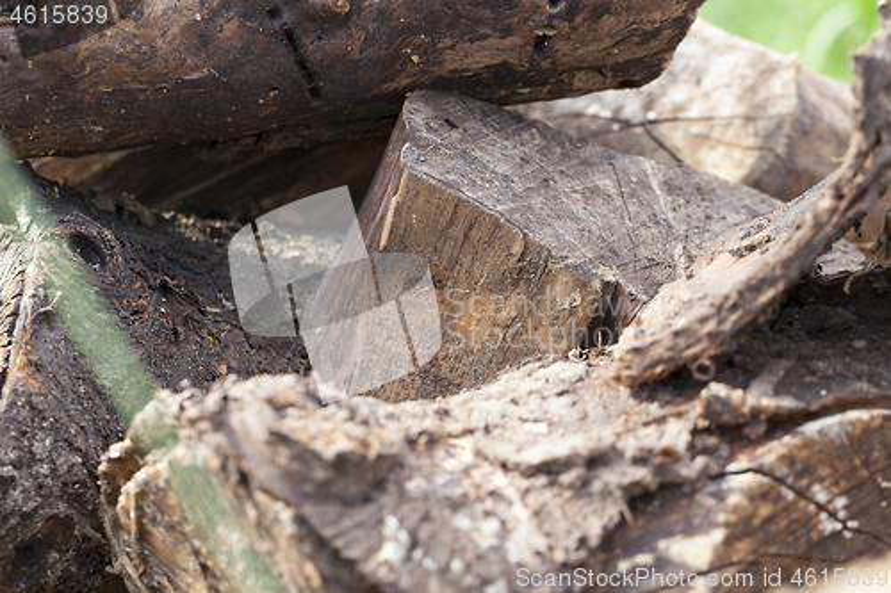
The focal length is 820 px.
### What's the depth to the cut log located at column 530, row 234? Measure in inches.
14 in

